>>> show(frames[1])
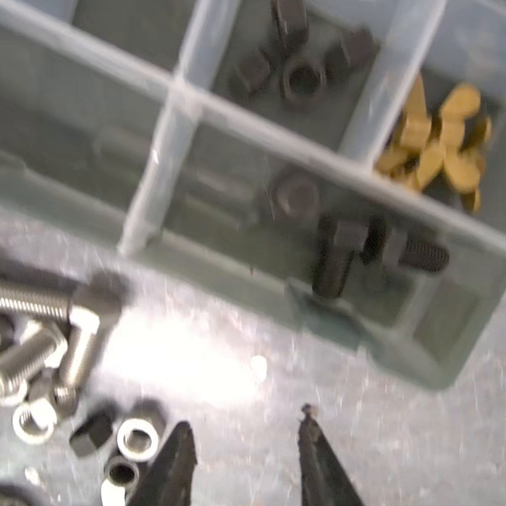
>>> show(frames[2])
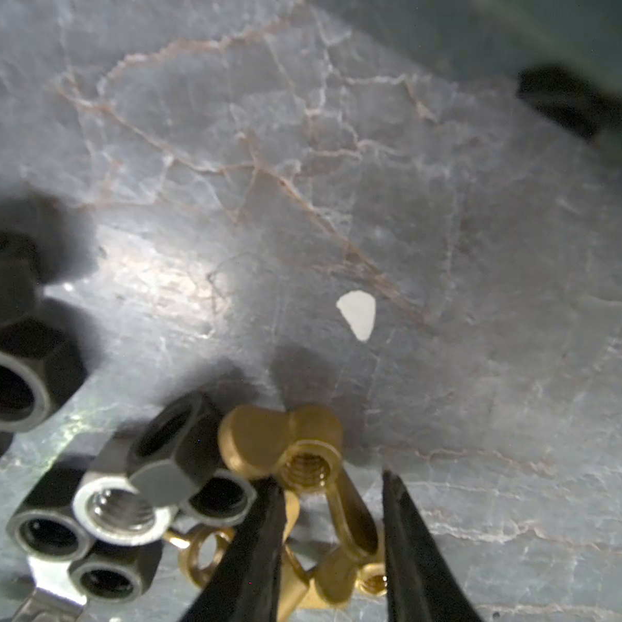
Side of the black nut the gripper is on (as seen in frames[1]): left
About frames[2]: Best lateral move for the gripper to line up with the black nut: left.
